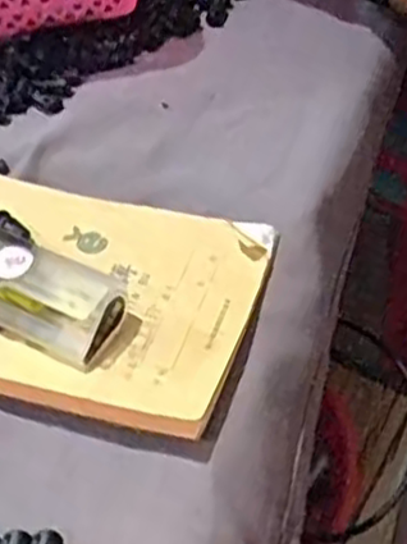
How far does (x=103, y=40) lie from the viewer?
61.8 centimetres

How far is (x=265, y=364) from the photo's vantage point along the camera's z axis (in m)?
0.46

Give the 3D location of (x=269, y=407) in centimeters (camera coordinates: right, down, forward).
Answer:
(3.5, 7.2, 45.0)

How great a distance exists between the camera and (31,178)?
1.769ft

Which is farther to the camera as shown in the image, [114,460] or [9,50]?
[9,50]

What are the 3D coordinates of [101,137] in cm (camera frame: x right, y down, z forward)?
(-6.8, -9.0, 55.1)

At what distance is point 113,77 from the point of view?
1.963ft

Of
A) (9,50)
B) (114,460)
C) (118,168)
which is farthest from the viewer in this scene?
(9,50)

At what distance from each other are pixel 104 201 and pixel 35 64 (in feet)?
0.47

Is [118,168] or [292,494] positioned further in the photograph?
[118,168]

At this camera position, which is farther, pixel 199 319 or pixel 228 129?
pixel 228 129

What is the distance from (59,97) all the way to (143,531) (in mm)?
312

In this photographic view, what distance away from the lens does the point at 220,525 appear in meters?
0.40

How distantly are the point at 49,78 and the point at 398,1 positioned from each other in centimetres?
26.3

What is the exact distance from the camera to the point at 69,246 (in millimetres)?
500

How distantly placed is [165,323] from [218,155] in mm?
135

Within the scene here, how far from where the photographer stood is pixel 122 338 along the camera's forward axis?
0.45 meters

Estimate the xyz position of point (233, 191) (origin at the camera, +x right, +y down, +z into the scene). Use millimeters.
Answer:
(19, -50, 514)

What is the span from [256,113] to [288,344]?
18.0 centimetres

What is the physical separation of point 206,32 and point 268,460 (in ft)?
1.14

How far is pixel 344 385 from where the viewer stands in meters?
0.65

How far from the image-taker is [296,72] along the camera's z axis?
1.978 ft

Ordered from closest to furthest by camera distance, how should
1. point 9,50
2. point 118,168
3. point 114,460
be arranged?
point 114,460 → point 118,168 → point 9,50
